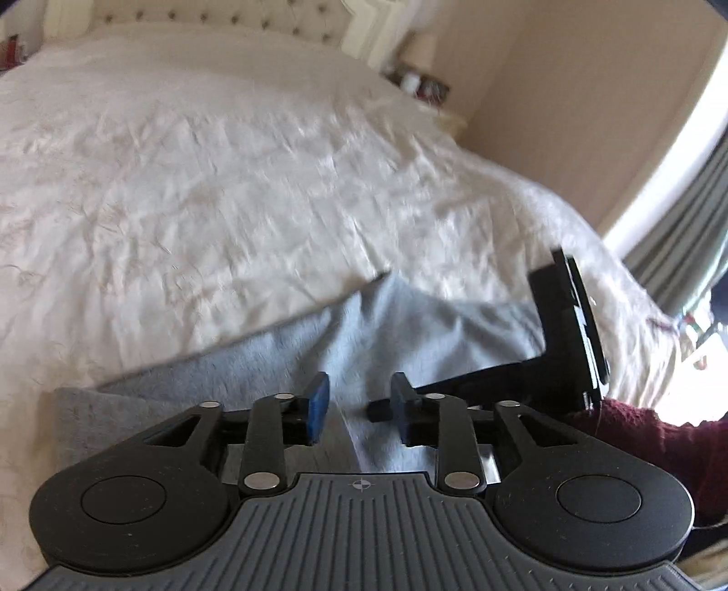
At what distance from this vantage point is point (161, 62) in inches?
28.88

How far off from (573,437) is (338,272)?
0.339m

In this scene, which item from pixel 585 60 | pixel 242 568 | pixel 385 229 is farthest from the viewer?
pixel 585 60

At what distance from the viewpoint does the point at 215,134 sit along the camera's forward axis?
0.506 m

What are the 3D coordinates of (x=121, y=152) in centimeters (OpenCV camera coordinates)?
(-36.8, -24.0, 39.1)

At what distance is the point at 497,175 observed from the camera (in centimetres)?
74.1

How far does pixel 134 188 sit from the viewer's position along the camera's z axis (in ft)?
1.164

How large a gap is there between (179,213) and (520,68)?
7.210ft

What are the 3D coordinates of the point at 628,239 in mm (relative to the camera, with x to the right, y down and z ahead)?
(1377, -345, 1323)

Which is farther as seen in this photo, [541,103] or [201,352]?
[541,103]

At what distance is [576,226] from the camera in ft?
2.324

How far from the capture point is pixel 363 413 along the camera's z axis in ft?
0.925

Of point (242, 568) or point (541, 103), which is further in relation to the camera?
point (541, 103)

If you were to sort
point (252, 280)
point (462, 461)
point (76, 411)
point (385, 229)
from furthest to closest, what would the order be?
point (385, 229)
point (252, 280)
point (76, 411)
point (462, 461)

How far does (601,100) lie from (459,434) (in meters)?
1.955

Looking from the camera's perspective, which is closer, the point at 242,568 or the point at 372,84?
the point at 242,568

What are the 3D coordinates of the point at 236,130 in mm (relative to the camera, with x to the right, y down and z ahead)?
(-226, -326, 541)

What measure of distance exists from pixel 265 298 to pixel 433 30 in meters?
2.048

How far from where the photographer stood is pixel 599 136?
4.020 ft

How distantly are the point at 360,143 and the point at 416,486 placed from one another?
73.0 cm

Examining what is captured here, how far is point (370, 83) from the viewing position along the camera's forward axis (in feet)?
3.916

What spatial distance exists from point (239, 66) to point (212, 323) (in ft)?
3.359

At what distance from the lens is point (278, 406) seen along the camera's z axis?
9.4 centimetres
